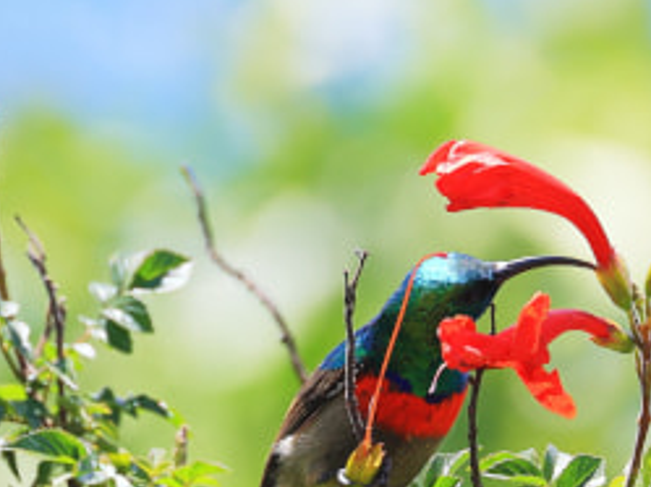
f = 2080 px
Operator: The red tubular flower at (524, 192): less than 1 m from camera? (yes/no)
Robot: yes
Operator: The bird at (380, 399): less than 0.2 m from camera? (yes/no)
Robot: no
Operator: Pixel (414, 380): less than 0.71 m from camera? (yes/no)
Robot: yes
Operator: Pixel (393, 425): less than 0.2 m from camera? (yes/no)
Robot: no
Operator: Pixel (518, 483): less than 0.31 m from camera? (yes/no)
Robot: no
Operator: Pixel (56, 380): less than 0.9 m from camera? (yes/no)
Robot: yes
